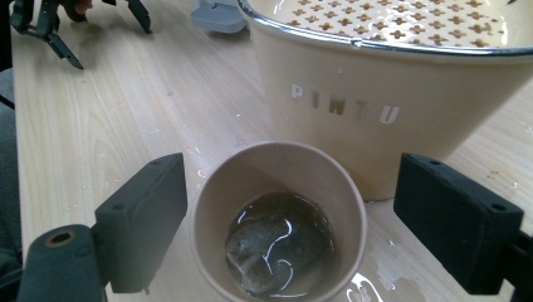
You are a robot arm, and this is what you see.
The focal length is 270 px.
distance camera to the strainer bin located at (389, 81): 106 millimeters
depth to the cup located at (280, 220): 155 millimeters
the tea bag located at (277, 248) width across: 57 millimeters
